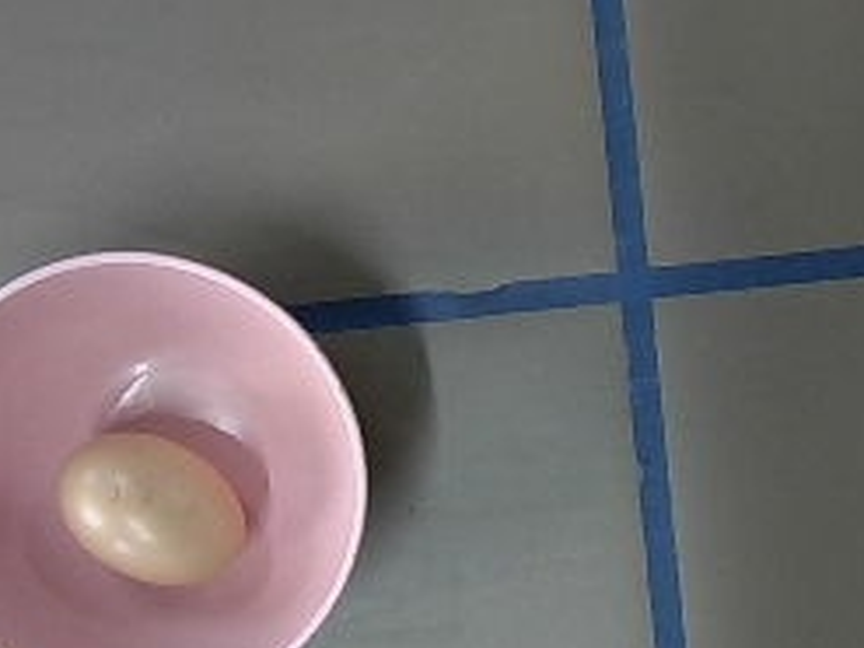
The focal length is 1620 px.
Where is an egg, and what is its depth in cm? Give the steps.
Location: (152, 506)
Edge pixels: (87, 446), (213, 572)
Size in pixels = √((213 − 87)² + (572 − 446)²) = 178 px
Actual size ≈ 5.4 cm
Distance = focal length × actual size / size in pixels = 1620 × 5.4 / 178 = 49.1 cm
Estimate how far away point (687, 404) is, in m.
0.517
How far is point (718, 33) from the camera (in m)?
0.504
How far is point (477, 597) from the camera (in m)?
0.525
